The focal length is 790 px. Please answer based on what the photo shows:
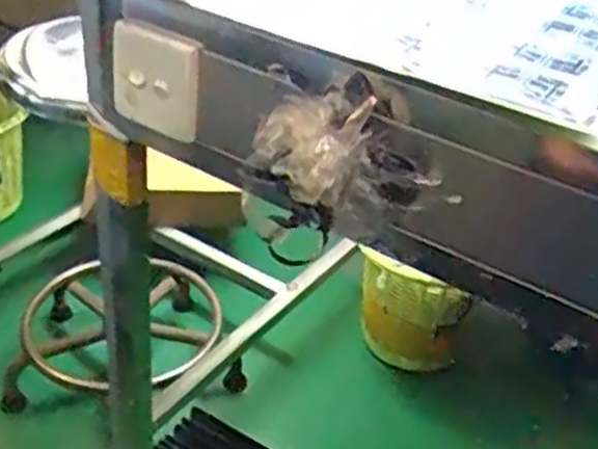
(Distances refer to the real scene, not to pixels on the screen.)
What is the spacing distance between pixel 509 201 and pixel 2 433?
994 mm

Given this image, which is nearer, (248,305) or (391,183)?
(391,183)

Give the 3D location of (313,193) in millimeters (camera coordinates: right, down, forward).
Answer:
(10, -21, 552)

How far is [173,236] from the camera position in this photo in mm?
1370

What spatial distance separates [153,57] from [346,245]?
591 millimetres

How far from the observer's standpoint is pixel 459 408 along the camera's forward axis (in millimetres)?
1327

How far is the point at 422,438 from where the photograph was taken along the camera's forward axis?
135.0cm

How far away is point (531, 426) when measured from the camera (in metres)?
1.266

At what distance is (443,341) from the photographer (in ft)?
4.261

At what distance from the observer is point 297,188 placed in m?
0.559

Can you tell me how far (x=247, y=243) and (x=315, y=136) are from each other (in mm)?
776

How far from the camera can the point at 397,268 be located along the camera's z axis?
122.3 centimetres

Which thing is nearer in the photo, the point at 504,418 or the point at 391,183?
the point at 391,183

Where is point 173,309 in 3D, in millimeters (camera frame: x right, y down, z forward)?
(-224, 152, 1419)

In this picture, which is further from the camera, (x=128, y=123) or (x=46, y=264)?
(x=46, y=264)

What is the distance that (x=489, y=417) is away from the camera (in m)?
1.304

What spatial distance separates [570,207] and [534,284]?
7.1 centimetres

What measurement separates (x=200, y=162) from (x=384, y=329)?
719 mm

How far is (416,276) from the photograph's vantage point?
1.194m

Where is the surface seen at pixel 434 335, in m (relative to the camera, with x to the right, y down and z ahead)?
(0.222, 0.181, 1.287)

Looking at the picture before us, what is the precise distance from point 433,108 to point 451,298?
0.681 m

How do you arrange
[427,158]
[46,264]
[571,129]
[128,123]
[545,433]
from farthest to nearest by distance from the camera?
1. [46,264]
2. [545,433]
3. [128,123]
4. [427,158]
5. [571,129]

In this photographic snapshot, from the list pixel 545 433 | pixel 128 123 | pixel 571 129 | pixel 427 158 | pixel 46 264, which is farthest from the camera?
pixel 46 264
